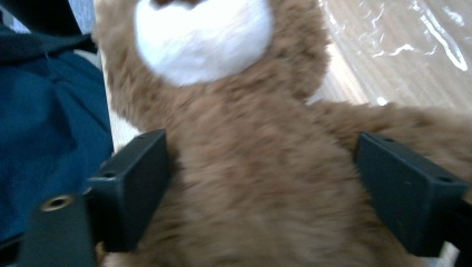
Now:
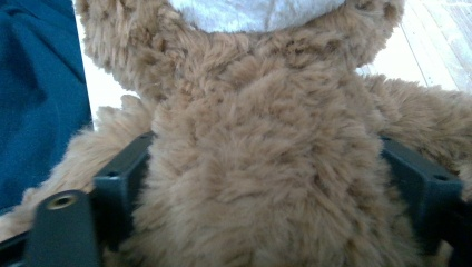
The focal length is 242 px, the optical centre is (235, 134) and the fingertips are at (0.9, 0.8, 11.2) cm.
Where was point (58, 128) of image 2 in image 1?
[86, 170]
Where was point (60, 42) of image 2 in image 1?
[90, 102]
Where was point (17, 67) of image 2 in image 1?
[57, 122]
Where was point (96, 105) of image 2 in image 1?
[116, 145]
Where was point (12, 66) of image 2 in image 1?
[54, 121]
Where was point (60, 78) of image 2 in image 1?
[89, 129]
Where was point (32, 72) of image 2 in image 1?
[68, 126]
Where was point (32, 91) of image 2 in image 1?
[67, 141]
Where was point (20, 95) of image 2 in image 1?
[58, 144]
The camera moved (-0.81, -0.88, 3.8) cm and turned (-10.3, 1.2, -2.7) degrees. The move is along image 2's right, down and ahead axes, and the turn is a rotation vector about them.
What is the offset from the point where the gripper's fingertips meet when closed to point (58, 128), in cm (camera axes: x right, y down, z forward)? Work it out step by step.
In image 1: (86, 170)
Lens distortion: small
With the camera's turn undone = (86, 170) rotated by (10.3, -1.2, 2.7) degrees = (80, 119)
Parallax in x = 80 − 58 = 22 px
Pixels from centre = 80 − 235 = -155 px
Depth = (focal length × move right − pixels from centre × move ahead) / parallax = (242 × (-0.81) − (-155) × 3.8) / 22 = (-196.02 − (-589)) / 22 = 392.98 / 22 = 17.9 cm
Right of the camera = (x − centre x) × depth / focal length = (58 − 235) × 17.9 / 242 = -13.1 cm
Down from the camera = (y − centre y) × depth / focal length = (128 − 134) × 17.9 / 242 = -0.4 cm
Offset = (right, down, depth) − fingertips = (-13.1, -0.4, 17.9) − (0.9, 0.8, 11.2) = (-14.0, -1.2, 6.7) cm
If I closed now, would that point be between the fingertips? no
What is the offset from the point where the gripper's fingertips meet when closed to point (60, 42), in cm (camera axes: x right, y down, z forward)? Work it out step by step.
In image 1: (90, 102)
Lens distortion: small
With the camera's turn undone = (90, 102) rotated by (10.3, -1.2, 2.7) degrees = (79, 48)
Parallax in x = 79 − 60 = 19 px
Pixels from centre = 79 − 235 = -156 px
Depth = (focal length × move right − pixels from centre × move ahead) / parallax = (242 × (-0.81) − (-156) × 3.8) / 19 = (-196.02 − (-592.8)) / 19 = 396.78 / 19 = 20.9 cm
Right of the camera = (x − centre x) × depth / focal length = (60 − 235) × 20.9 / 242 = -15.1 cm
Down from the camera = (y − centre y) × depth / focal length = (42 − 134) × 20.9 / 242 = -7.9 cm
Offset = (right, down, depth) − fingertips = (-15.1, -7.9, 20.9) − (0.9, 0.8, 11.2) = (-16.0, -8.7, 9.7) cm
If I closed now, would that point be between the fingertips? no
